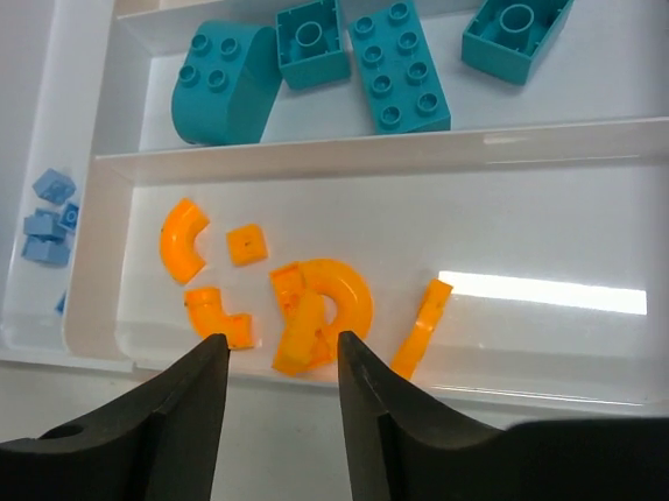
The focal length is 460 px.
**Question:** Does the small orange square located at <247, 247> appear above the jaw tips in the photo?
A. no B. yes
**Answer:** B

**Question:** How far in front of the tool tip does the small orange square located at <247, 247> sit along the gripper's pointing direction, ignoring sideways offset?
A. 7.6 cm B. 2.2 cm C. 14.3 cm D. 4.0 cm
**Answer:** A

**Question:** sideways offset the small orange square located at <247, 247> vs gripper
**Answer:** Left 1.9 cm.

